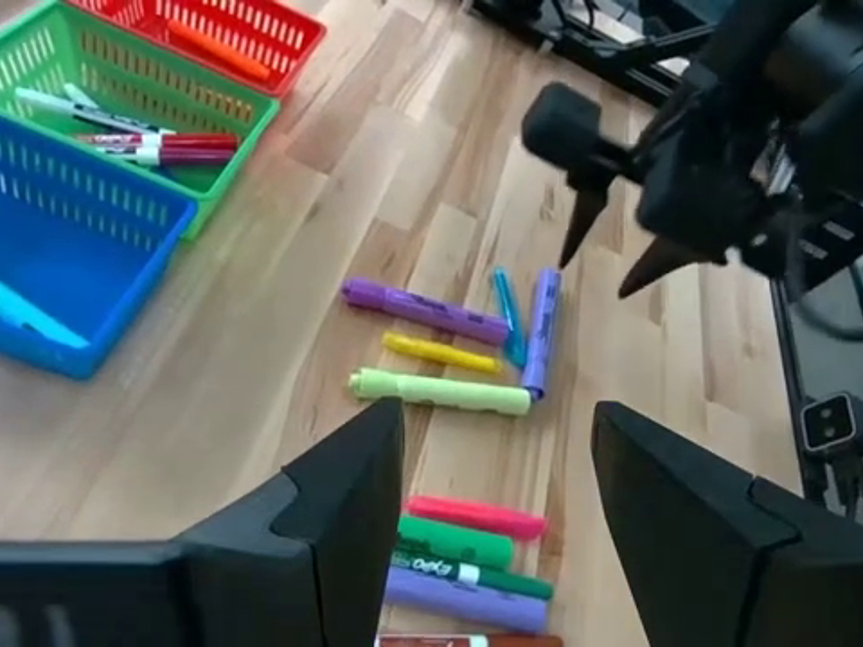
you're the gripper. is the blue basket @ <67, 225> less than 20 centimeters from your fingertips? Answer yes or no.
no
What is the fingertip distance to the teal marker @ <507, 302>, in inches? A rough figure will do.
Distance from the claw tips to the teal marker @ <507, 302> is estimated at 14 inches.
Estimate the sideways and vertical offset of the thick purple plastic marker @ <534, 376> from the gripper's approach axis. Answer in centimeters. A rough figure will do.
In the gripper's own frame, pointing the fingers straight at the thick purple plastic marker @ <534, 376> calls for a shift of 4 centimeters to the right and 12 centimeters down.
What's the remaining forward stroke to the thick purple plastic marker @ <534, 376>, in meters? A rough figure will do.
In the pointing direction, the distance still to close between the jaws and the thick purple plastic marker @ <534, 376> is 0.28 meters.
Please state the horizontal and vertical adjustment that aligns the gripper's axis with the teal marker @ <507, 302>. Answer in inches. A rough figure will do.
To center the teal marker @ <507, 302> on the tool axis, the gripper moves 1 inch to the right and 3 inches down.
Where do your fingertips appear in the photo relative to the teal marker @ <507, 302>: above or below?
The fingertips appear below the teal marker @ <507, 302> in the photo.
